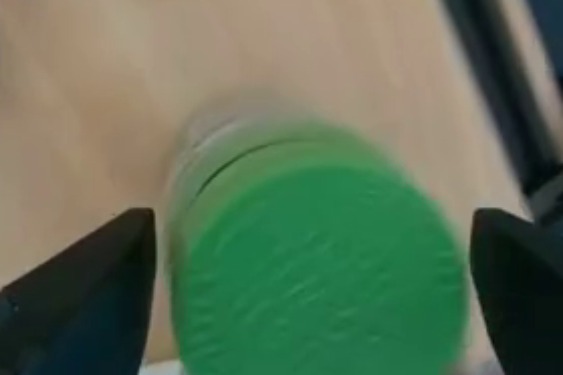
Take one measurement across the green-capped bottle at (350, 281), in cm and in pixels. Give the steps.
True size: about 4.3 cm
Edges: (170, 281), (469, 281)
Size in the image = 469 - 170 = 299 px
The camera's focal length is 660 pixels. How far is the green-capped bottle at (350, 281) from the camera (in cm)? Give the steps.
Distance = focal length * true size / size in the image = 660 * 4.3 / 299 = 9.5 cm
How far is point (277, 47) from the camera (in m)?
0.182
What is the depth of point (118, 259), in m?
0.089
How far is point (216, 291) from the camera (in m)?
0.092
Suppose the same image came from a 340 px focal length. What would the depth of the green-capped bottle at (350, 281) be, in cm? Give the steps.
Distance = focal length * true size / size in the image = 340 * 4.3 / 299 = 4.9 cm
